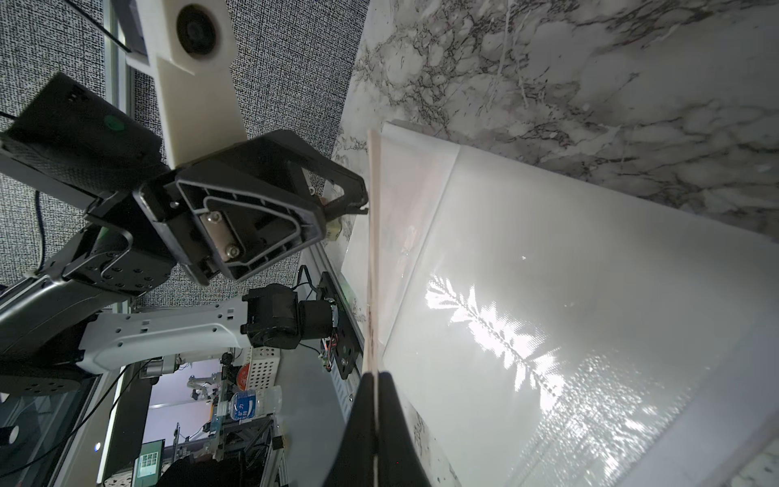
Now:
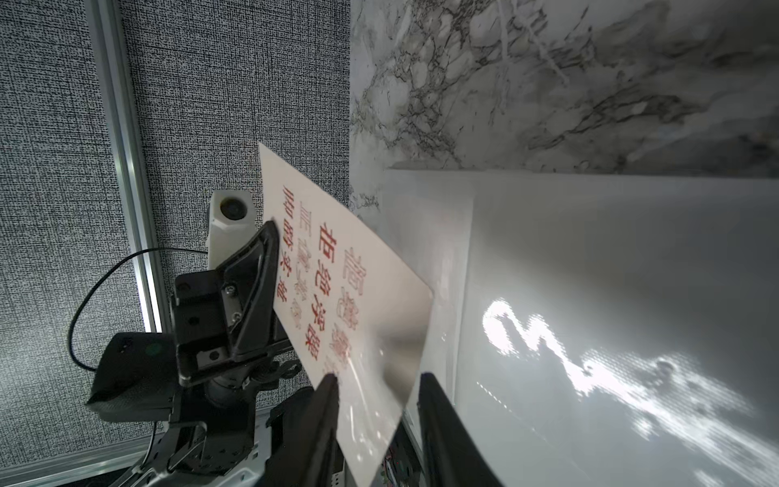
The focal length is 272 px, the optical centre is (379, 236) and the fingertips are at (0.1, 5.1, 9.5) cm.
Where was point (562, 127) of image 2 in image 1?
[517, 133]
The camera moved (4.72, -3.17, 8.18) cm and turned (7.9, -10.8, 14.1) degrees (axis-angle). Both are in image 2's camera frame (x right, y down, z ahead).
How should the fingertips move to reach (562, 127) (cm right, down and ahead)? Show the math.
Match in image 1: (517, 133)
Lens distortion: small, but non-square pixels can throw off triangulation
Depth by eye ≈ 14.0 cm
Right of the camera ≈ 9.5 cm
Down from the camera ≈ -5.2 cm
From the fingertips = (right, down, depth) - fingertips = (9.5, -5.2, 14.0) - (0.1, 5.1, 9.5) = (9.4, -10.3, 4.5) cm
Between the fingers? no
